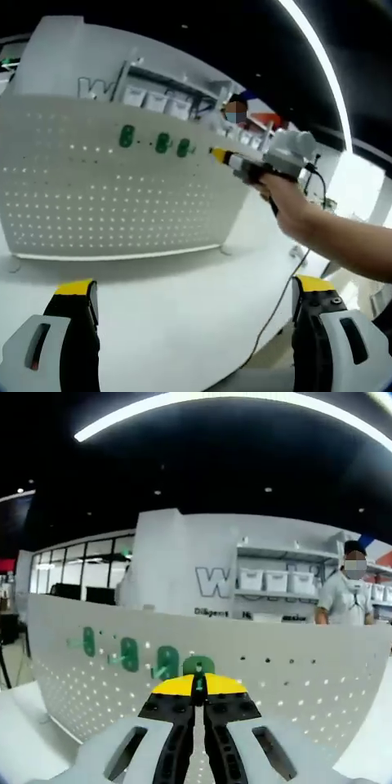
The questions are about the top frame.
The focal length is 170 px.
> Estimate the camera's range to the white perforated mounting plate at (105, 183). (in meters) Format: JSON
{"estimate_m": 0.318}
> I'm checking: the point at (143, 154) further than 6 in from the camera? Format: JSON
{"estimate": true}
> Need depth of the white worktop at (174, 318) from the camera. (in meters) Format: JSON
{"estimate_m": 0.307}
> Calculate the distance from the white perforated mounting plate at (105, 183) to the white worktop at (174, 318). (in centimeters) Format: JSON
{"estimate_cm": 32.2}
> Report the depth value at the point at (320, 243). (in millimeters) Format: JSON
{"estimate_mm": 190}
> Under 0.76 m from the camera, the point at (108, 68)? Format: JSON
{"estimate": false}
